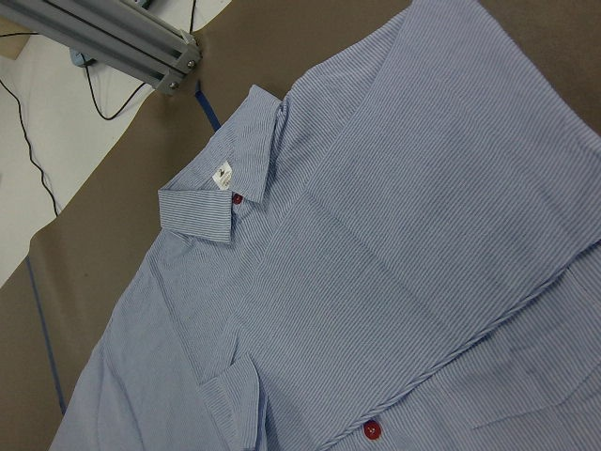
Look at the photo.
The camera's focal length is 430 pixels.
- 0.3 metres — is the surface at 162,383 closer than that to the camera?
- No
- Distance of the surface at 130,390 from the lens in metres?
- Around 0.494 metres.
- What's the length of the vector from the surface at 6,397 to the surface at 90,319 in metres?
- Estimated: 0.243 metres.
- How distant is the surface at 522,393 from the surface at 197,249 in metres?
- Just about 0.323 metres.
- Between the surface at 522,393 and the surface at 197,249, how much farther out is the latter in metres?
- 0.190 metres farther.
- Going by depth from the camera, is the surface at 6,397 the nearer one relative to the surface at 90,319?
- No
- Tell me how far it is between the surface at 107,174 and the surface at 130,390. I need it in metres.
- 0.272 metres
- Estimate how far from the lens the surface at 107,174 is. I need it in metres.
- Somewhere near 0.570 metres.
